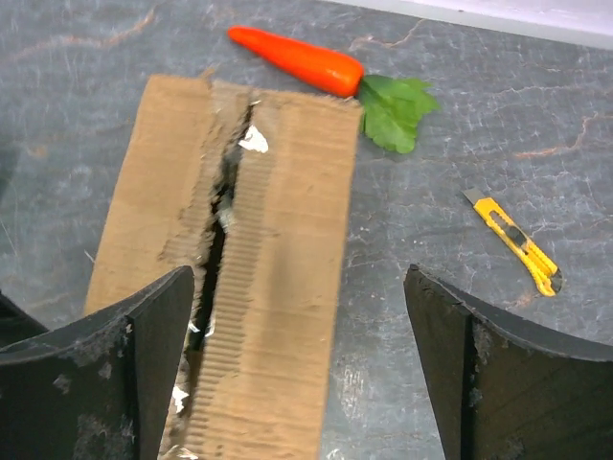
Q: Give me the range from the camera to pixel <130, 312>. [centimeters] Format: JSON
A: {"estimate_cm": 9.8}
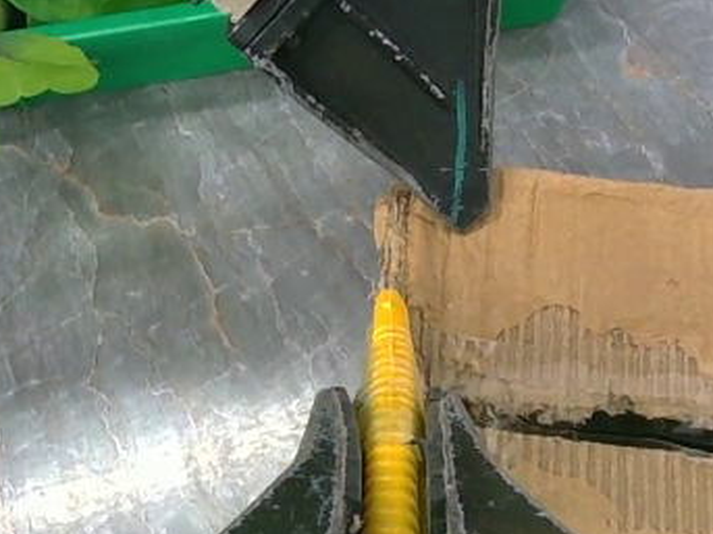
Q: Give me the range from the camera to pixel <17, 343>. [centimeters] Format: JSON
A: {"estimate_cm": 40.3}
